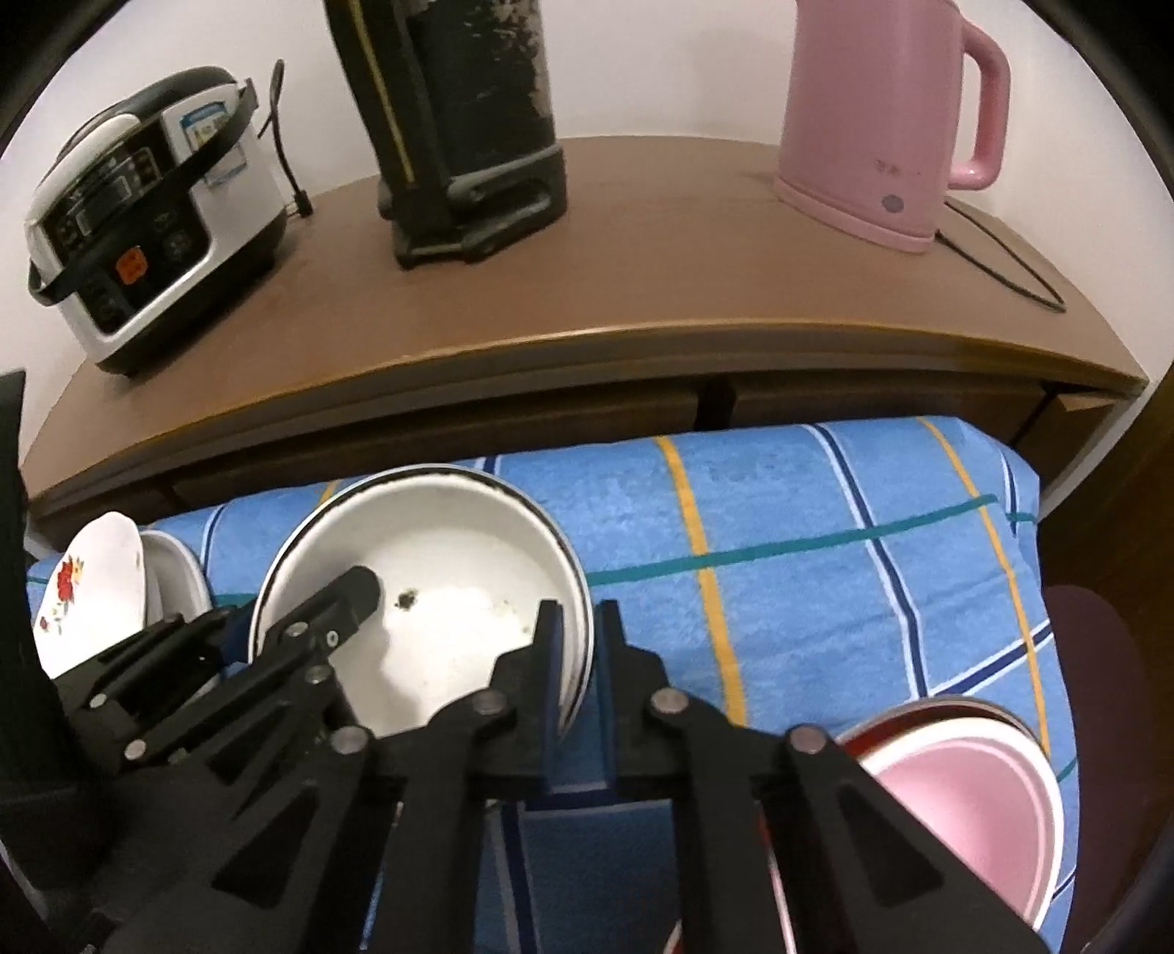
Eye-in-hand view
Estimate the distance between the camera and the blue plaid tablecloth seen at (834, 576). 0.151m.
